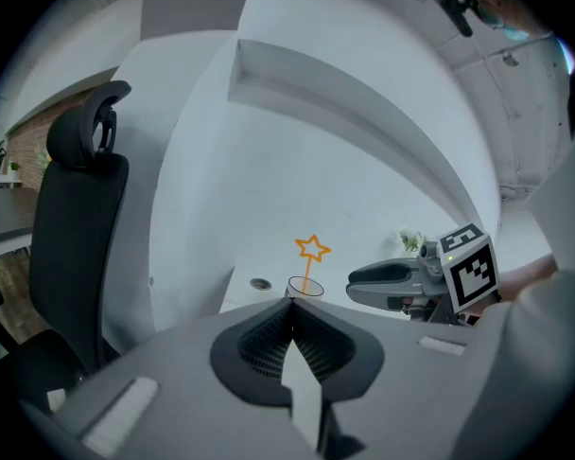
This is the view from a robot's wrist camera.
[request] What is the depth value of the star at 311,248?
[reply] 525 mm
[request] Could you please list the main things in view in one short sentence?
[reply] There is a black office chair, a white table with a cup, an orange star on a stick, a green plant and grippers, one with a black-and-white marker.
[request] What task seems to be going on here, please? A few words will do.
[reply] Handling a star-topped stick and a cup with grippers
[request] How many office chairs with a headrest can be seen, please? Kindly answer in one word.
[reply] One
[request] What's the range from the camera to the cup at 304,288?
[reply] 291 mm
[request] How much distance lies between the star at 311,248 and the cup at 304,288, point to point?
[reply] 246 mm
